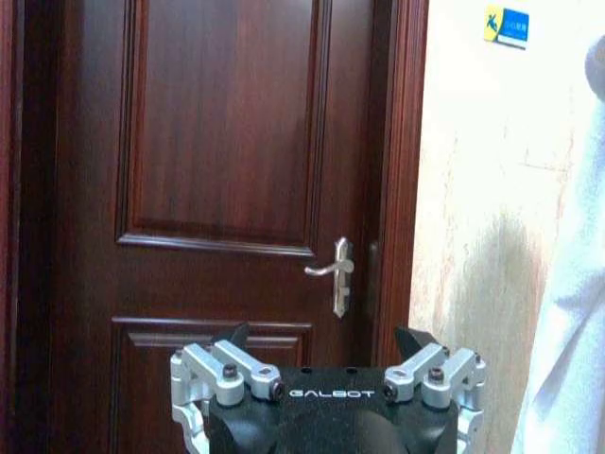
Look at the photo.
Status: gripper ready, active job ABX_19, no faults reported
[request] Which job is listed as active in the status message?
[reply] ABX_19
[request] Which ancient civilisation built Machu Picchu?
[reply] Machu Picchu was built by the Inca in the 15th century.
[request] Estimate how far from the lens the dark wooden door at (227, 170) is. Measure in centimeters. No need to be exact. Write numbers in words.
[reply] Seventy centimetres.
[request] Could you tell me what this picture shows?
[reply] A robot gripper is in front of a closed reddish-brown door with a metal lever handle, beside a pale wall with a small blue and yellow sign and some whitish fabric at the right edge.
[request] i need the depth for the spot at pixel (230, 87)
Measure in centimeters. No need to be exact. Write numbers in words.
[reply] Seventy centimetres.
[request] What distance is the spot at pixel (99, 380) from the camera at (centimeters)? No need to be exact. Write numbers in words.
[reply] Sixty-six centimetres.
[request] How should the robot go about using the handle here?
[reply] Grip the lever gently, press it down until the latch releases, then ease the door open without forcing it.
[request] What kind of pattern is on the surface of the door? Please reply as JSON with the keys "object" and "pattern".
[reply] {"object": "door", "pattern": "wood grain with raised rectangular panel mouldings"}
